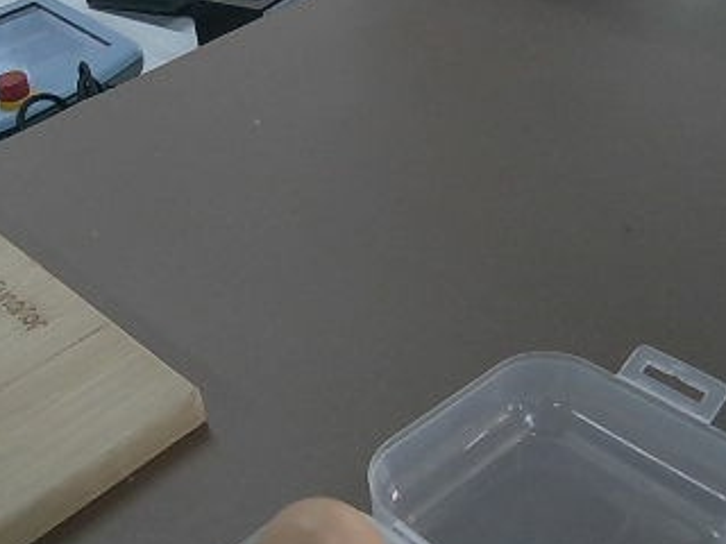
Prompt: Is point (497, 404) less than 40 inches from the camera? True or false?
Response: true

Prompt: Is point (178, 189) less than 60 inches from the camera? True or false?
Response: true

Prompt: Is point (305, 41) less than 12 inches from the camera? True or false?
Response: false

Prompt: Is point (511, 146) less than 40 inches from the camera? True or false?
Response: true

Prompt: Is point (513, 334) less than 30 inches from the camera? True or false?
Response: true

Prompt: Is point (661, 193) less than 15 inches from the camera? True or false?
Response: false

